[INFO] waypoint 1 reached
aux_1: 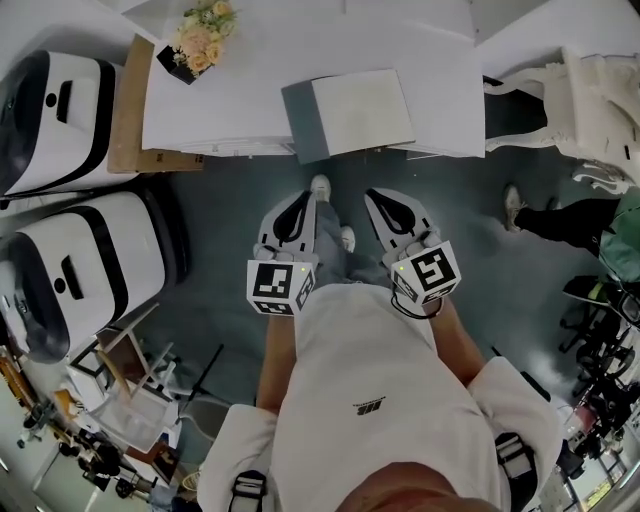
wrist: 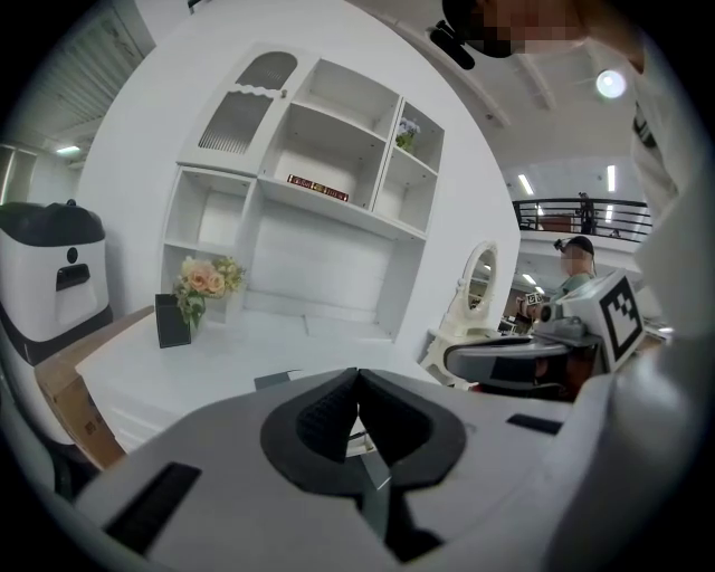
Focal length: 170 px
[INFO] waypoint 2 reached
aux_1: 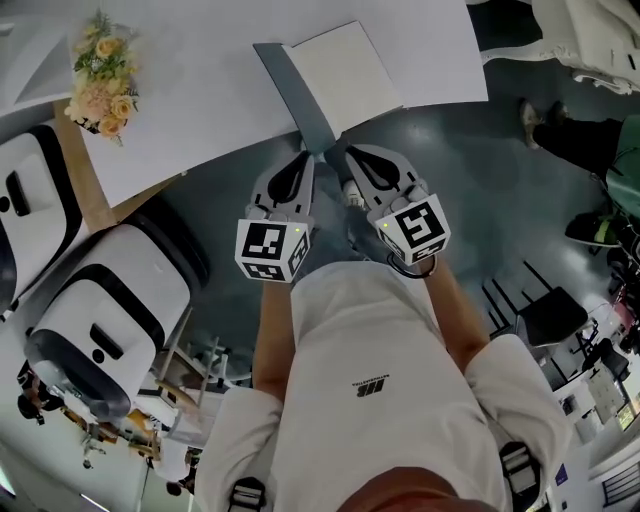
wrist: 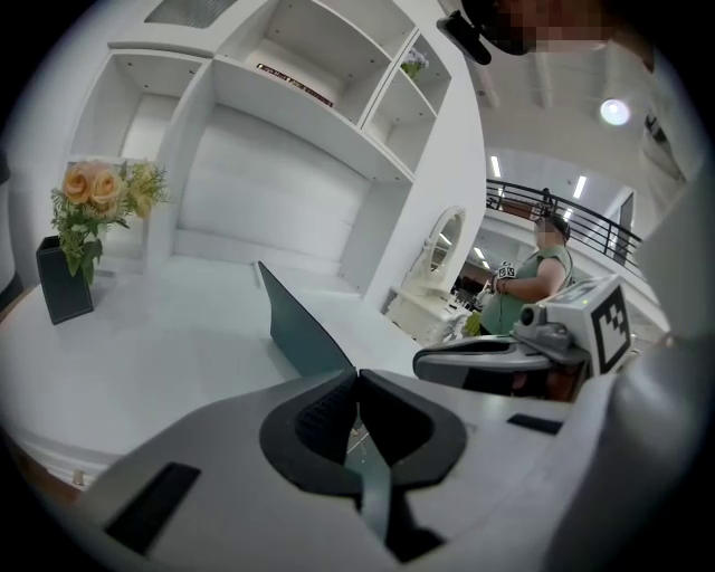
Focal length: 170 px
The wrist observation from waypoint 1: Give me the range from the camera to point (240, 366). 0.351 m
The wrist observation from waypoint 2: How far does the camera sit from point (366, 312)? 0.604 m
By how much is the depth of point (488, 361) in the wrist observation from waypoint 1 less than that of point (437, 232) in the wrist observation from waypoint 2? 1.125 m
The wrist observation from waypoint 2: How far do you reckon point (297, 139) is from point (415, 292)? 1.146 m
